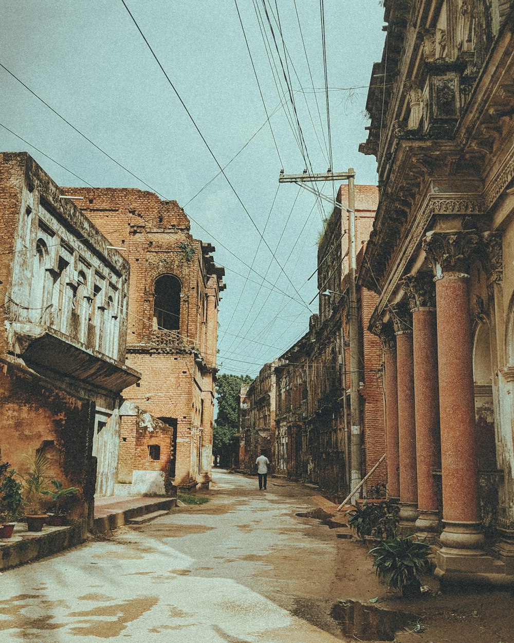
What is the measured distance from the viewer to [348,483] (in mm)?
22344

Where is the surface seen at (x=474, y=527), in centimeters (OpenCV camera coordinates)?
(273, 258, 805)

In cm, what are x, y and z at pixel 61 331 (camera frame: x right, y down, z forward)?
(-522, 25, 1709)

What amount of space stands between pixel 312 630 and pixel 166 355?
20.9 m

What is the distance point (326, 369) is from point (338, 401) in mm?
4342

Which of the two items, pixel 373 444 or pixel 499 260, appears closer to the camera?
pixel 499 260

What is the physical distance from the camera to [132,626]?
6074 mm

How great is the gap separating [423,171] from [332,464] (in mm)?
21261

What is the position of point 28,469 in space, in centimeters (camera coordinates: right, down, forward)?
(-413, 267, 1154)

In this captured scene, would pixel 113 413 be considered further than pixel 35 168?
Yes

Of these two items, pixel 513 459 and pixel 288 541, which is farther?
pixel 288 541

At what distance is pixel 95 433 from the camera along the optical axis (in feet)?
64.8

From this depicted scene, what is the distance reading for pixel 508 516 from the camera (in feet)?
26.7

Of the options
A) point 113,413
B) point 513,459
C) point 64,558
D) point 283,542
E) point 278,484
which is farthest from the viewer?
point 278,484

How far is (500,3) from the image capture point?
8086 mm

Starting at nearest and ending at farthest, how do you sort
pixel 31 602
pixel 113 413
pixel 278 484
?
pixel 31 602, pixel 113 413, pixel 278 484

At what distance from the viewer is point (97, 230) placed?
64.3 ft

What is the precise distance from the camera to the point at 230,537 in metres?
13.2

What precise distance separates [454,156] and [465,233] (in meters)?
1.05

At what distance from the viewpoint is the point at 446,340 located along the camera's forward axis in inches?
340

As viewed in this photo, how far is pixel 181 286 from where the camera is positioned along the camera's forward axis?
92.7 feet

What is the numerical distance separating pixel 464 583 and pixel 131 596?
3950mm

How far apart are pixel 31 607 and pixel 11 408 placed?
571 cm
